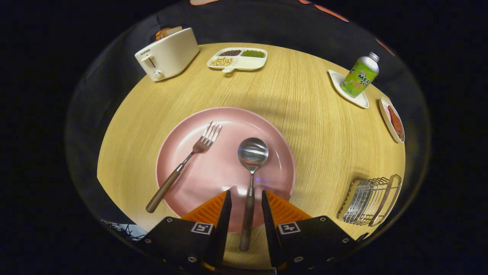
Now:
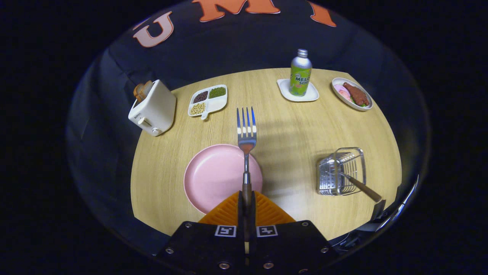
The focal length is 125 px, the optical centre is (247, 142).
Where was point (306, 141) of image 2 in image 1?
[349, 150]
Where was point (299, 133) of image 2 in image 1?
[345, 137]
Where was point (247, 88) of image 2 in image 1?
[291, 62]
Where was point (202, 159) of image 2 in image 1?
[204, 123]
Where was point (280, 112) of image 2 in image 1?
[328, 101]
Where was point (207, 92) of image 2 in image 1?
[240, 51]
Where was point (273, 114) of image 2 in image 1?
[320, 101]
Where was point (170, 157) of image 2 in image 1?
[158, 111]
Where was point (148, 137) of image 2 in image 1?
[148, 82]
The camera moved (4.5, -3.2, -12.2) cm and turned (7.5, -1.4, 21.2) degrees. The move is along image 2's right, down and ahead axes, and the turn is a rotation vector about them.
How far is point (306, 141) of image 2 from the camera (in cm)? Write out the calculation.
Same point in image 1: (349, 150)
Lens distortion: too large to triangulate
Depth ≈ 29.9 cm
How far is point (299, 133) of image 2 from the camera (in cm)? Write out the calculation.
Same point in image 1: (345, 137)
Lens distortion: too large to triangulate
Depth ≈ 31.3 cm
